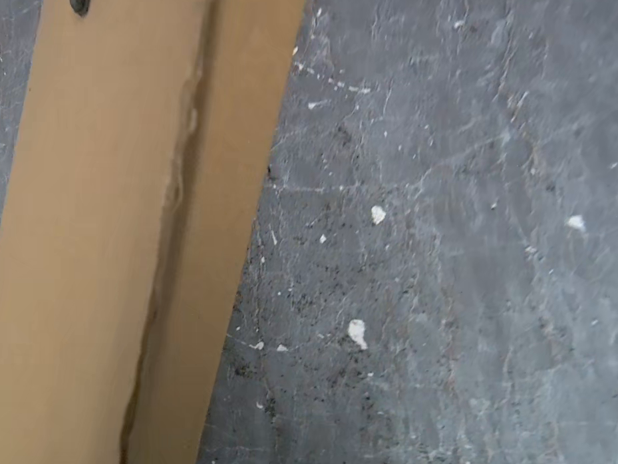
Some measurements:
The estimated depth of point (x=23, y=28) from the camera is 0.35 m.
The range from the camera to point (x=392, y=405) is 0.21 m.
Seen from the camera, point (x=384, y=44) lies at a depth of 0.24 m.
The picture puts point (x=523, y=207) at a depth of 0.21 m.
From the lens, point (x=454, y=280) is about 0.21 m away.
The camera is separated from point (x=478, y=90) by 0.22 m.
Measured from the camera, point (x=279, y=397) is 0.22 m away.
